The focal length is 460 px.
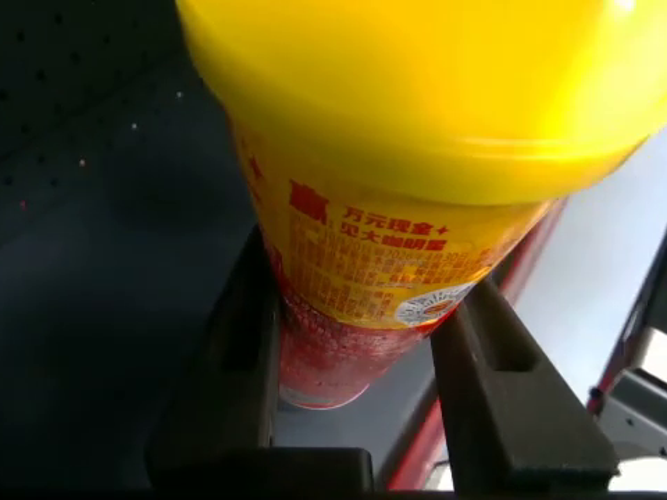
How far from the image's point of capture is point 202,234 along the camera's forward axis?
0.316 m

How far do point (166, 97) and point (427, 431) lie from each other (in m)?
0.317

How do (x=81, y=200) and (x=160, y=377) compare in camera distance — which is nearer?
(x=160, y=377)

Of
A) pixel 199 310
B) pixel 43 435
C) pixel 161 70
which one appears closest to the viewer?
pixel 43 435

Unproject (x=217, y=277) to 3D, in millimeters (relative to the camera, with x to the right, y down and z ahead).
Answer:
(-78, 18, 299)

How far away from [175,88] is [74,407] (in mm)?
257

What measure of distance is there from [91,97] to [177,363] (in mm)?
191

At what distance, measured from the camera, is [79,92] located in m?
0.294

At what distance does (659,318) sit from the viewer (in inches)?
16.88

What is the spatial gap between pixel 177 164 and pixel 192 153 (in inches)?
0.64

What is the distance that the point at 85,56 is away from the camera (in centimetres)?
28.4

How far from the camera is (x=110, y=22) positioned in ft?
0.944

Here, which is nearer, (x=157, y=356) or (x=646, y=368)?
(x=157, y=356)

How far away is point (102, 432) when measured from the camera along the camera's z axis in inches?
9.37

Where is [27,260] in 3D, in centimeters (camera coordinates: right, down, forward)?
(-20.2, 0.7, 28.7)

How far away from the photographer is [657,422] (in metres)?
0.394

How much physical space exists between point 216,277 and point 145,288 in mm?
46

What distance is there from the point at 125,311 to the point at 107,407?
59mm

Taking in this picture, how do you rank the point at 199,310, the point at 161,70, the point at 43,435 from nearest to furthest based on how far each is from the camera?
1. the point at 43,435
2. the point at 199,310
3. the point at 161,70

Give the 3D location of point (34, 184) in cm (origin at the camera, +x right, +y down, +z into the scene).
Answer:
(-20.5, -4.5, 29.8)

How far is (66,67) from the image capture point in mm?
277

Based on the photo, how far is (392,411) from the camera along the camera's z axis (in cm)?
26.7

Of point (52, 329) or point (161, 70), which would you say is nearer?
point (52, 329)
